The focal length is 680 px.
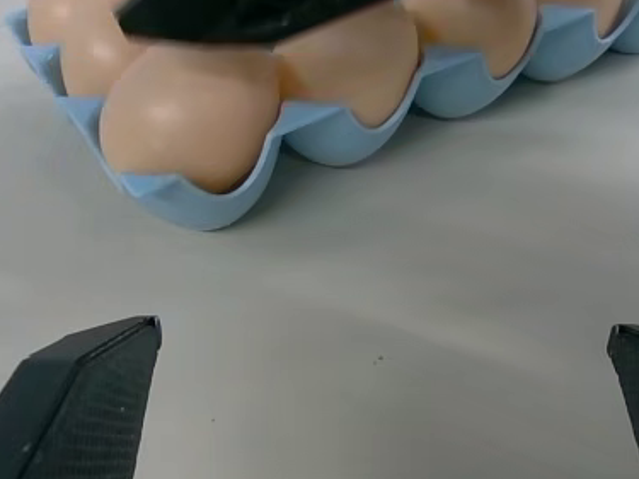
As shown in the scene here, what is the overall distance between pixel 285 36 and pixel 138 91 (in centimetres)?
4.0

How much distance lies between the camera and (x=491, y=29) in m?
0.202

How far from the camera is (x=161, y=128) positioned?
172mm

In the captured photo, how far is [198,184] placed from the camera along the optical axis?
0.180 m

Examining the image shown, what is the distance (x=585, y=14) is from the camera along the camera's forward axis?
0.696ft

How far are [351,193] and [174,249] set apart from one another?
5.7cm

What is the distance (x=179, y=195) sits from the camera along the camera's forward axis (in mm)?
174

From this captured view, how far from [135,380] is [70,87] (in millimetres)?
139

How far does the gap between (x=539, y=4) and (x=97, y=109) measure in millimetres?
138

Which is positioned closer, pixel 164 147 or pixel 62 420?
pixel 62 420

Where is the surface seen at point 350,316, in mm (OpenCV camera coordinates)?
(8, 20, 169)

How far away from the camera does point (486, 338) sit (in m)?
0.156

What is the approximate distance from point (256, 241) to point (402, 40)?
0.229 ft

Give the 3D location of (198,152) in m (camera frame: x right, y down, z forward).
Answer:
(-0.031, -0.022, 0.175)

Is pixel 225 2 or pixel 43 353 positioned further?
pixel 225 2

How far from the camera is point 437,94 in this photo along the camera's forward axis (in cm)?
21.5

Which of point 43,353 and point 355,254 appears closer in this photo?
point 43,353

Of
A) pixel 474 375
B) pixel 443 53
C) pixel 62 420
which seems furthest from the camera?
pixel 443 53

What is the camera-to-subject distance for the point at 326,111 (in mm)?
180

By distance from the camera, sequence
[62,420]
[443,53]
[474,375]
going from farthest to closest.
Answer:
[443,53]
[474,375]
[62,420]

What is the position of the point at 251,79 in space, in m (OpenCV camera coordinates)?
(-0.017, -0.040, 0.175)

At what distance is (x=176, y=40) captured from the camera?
16.3 centimetres

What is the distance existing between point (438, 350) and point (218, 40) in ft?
0.294
